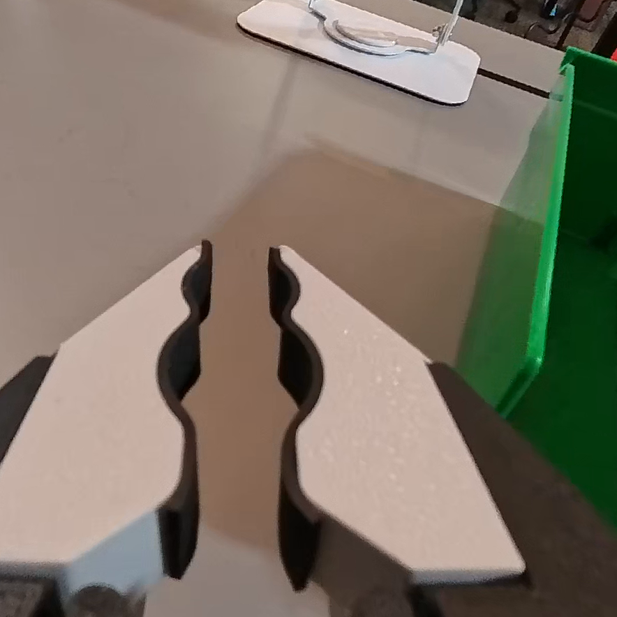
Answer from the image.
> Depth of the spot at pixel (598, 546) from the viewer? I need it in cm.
7.1 centimetres
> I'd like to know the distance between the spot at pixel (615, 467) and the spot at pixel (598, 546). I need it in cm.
22.1 centimetres
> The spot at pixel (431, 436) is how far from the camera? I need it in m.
0.083 metres
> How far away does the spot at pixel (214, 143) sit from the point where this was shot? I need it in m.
0.365 metres
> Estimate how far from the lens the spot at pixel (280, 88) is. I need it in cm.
44.8 centimetres
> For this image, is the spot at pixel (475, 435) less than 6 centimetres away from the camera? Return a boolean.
false
